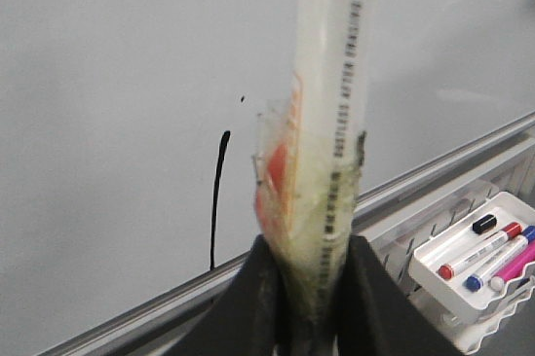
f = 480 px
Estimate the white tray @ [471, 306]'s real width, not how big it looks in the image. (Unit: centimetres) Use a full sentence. Measured across, the white tray @ [471, 306] comes to 9.5 centimetres.
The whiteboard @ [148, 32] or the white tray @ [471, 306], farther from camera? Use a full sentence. Out of the whiteboard @ [148, 32] and the white tray @ [471, 306], the one further from the camera is the white tray.
